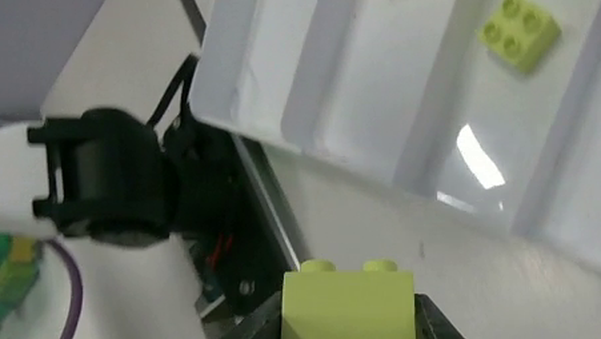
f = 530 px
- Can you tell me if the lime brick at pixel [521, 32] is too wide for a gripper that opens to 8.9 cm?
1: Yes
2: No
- 2: No
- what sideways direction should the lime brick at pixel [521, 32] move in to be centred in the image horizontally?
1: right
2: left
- 2: left
